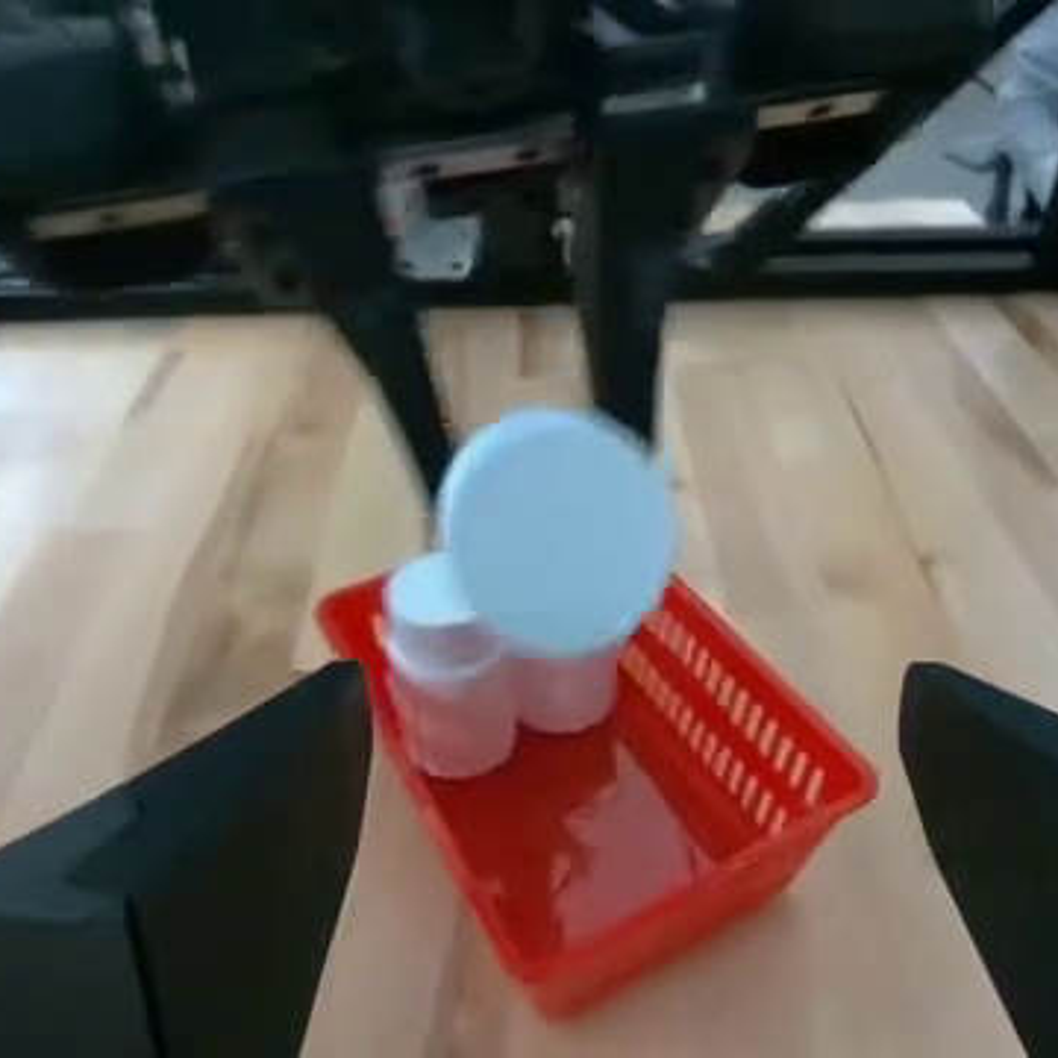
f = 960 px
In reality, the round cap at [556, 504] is thirty-five millimetres wide.
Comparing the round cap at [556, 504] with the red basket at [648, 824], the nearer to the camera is the round cap.
